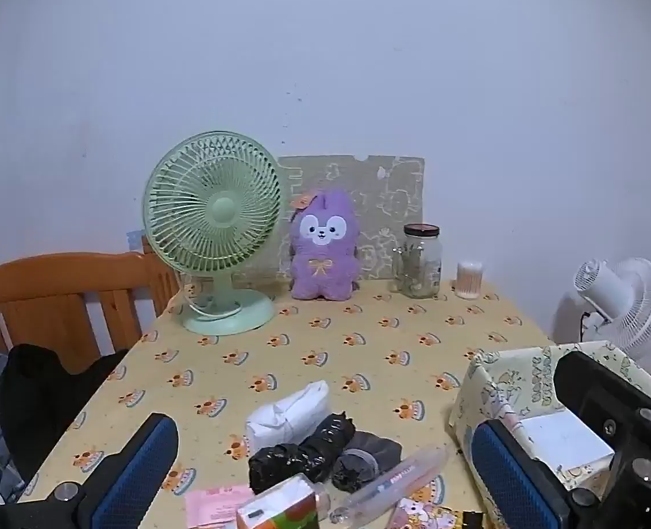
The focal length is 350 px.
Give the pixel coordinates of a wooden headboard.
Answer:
(56, 292)

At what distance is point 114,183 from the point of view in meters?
0.711

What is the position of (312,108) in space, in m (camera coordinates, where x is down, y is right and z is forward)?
(-0.331, -0.027, 0.697)

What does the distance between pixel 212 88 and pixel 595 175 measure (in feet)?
3.184

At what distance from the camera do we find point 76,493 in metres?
0.053

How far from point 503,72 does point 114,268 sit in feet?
3.368

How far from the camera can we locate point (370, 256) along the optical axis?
31.04 inches

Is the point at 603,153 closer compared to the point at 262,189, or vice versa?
the point at 262,189

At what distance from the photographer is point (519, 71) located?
0.668 metres

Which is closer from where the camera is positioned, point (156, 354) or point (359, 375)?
point (359, 375)

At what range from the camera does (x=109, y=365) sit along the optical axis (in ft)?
2.634

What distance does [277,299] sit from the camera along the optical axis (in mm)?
702

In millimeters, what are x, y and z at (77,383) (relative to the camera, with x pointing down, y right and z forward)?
(301, -690, 761)

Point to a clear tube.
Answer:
(391, 485)

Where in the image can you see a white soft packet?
(288, 411)

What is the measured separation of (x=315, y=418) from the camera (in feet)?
0.935

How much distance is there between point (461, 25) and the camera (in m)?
0.641

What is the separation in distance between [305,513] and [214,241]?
1.253 ft

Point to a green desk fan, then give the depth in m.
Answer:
(214, 227), 0.472 m

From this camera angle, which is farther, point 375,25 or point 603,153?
point 603,153

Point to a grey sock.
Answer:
[373, 447]

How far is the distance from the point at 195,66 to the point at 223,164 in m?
0.376

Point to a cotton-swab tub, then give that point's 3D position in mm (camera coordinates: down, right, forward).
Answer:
[468, 278], at (22, 289, 677)
